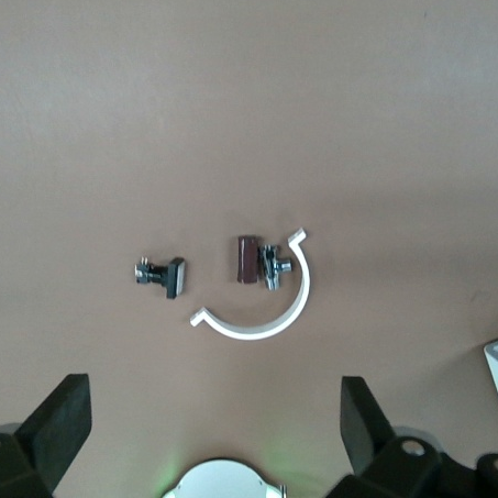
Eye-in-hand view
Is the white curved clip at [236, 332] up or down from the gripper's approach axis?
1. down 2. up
1

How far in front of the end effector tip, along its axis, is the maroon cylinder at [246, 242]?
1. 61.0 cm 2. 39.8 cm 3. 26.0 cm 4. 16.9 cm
2

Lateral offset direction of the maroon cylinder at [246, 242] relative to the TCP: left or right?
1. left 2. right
2

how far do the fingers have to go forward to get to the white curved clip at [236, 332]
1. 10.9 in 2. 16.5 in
2

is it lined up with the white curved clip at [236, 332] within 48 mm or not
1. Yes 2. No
2

